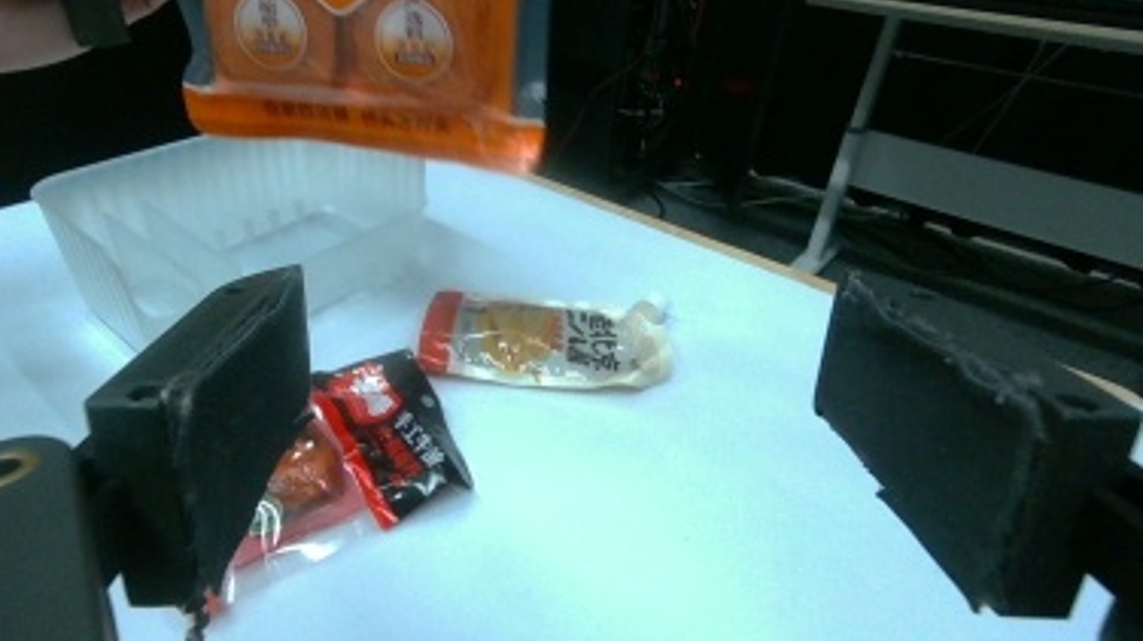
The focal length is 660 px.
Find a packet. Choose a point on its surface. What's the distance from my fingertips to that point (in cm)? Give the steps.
Where the fingertips would meet: at (549, 314), depth ≈ 11.2 cm
Packet: at (366, 13), depth ≈ 28.2 cm
Forward = object depth - fingertip depth = 28.2 - 11.2 = 17.0 cm
Right of the fingertips ≈ -6.5 cm
Down from the fingertips ≈ -11.8 cm
Straight-line distance = √(forward² + right² + down²) = √(17.0² + (-6.5)² + (-11.8)²) = 21.7 cm
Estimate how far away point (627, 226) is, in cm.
60.1
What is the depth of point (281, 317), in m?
0.084
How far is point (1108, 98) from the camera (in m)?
1.492
